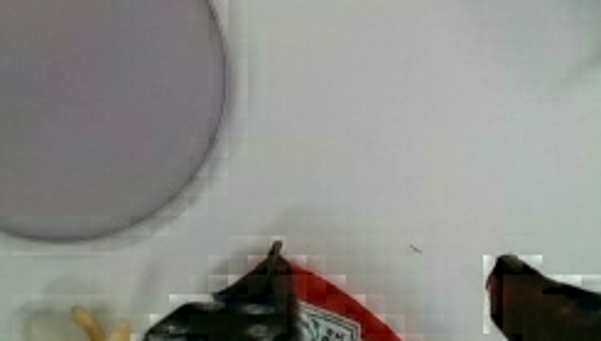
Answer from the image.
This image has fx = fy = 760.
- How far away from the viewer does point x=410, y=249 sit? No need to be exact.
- 60 cm
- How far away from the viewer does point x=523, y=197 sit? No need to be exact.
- 61 cm
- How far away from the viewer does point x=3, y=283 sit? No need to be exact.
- 57 cm
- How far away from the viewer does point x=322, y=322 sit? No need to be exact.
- 57 cm
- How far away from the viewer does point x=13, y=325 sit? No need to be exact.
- 57 cm
